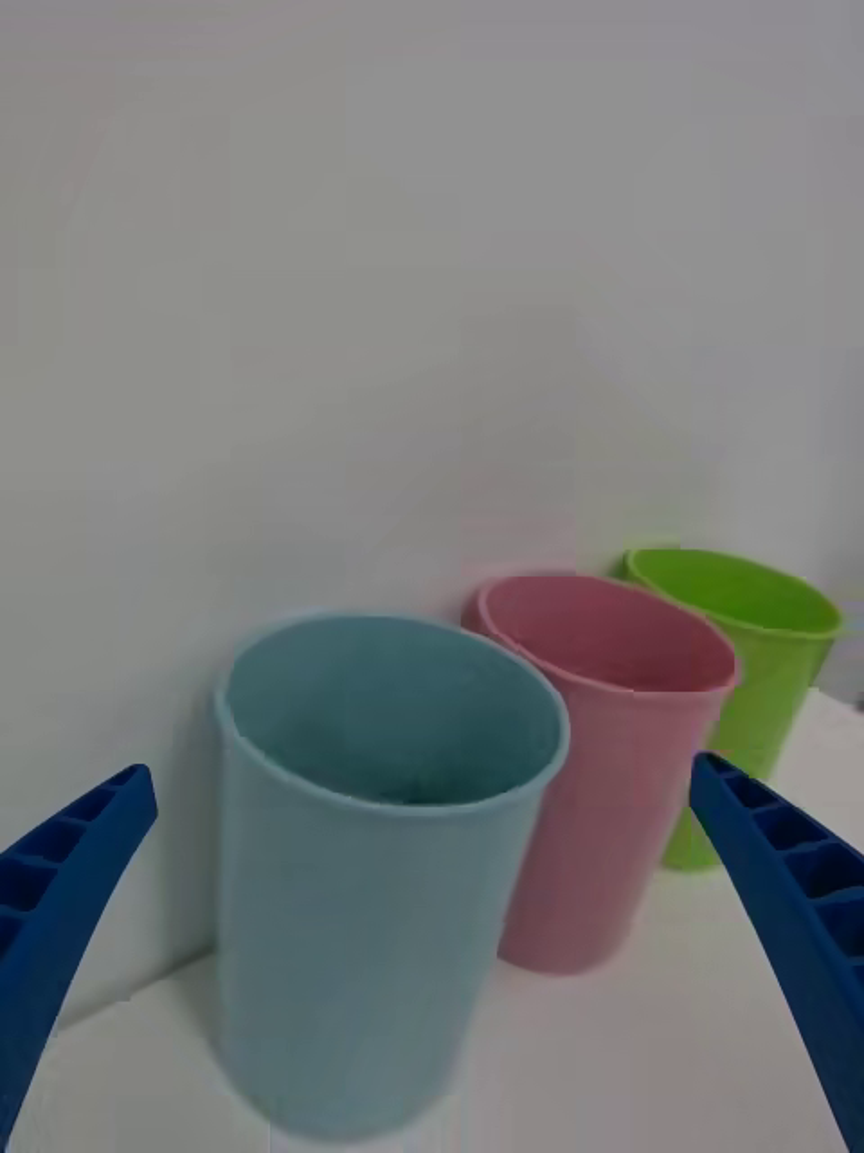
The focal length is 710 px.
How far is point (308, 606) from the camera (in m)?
0.395
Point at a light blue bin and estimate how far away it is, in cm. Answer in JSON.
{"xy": [377, 822], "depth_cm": 26.6}
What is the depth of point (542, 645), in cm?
52.0
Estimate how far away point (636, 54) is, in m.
0.404
